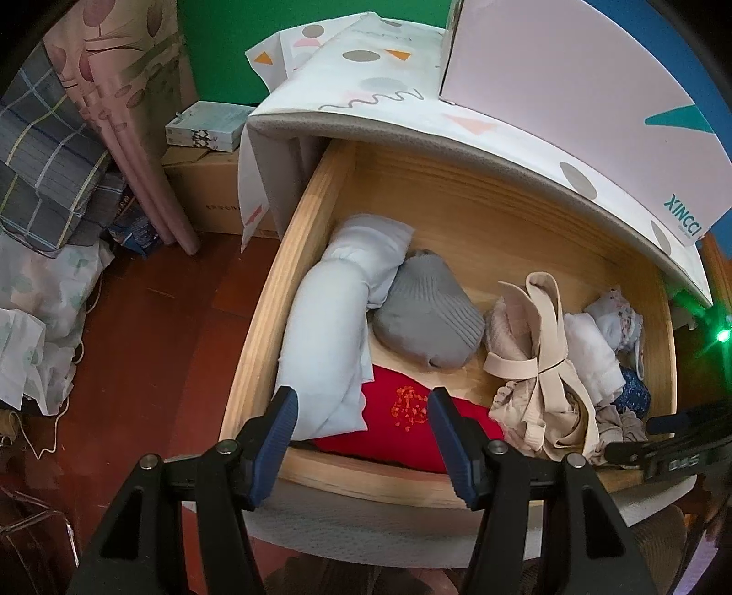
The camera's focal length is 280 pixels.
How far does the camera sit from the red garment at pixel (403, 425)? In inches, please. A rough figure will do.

6

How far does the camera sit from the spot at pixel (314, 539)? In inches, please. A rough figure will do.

3

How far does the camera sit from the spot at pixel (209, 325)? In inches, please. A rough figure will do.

22

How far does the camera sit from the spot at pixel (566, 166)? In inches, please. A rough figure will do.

5

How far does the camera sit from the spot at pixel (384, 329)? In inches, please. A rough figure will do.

8

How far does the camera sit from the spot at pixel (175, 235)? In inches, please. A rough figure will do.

20

